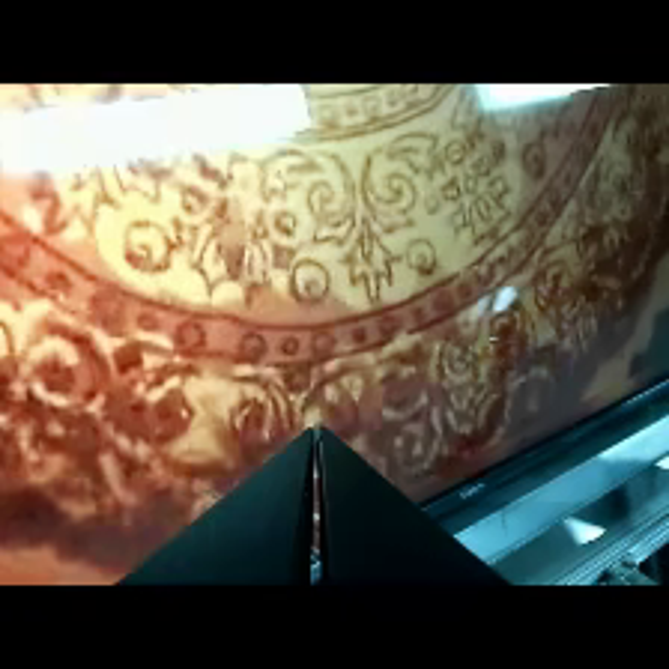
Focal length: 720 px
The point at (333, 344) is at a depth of 532 millimeters.
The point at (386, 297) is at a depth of 553 millimeters.
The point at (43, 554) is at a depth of 433 millimeters.
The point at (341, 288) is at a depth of 530 millimeters.
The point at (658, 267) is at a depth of 737 millimeters.
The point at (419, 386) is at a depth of 582 millimeters.
